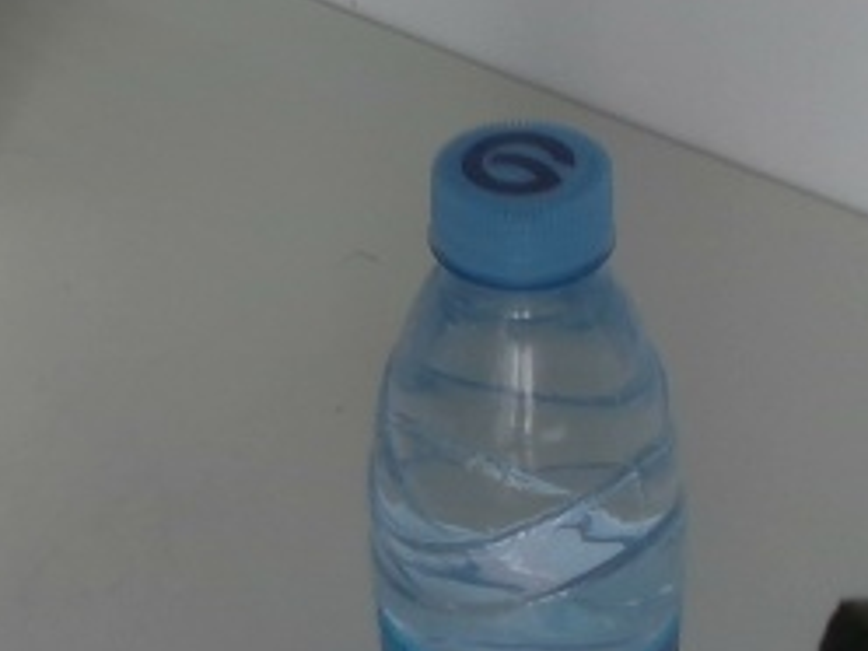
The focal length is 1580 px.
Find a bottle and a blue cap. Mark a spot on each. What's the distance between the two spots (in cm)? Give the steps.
Bottle: at (526, 512), depth ≈ 28.8 cm
Blue cap: at (519, 173), depth ≈ 28.0 cm
Offset in the image plane ≈ 6.1 cm
Depth offset = 28.8 - 28.0 = 0.8 cm
Straight-line distance = sqrt(offset in the image plane^2 + depth offset^2) = sqrt(6.1^2 + 0.8^2) = 6.2 cm
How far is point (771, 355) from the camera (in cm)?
47.9
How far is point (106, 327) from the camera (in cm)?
52.3
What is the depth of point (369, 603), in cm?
42.0
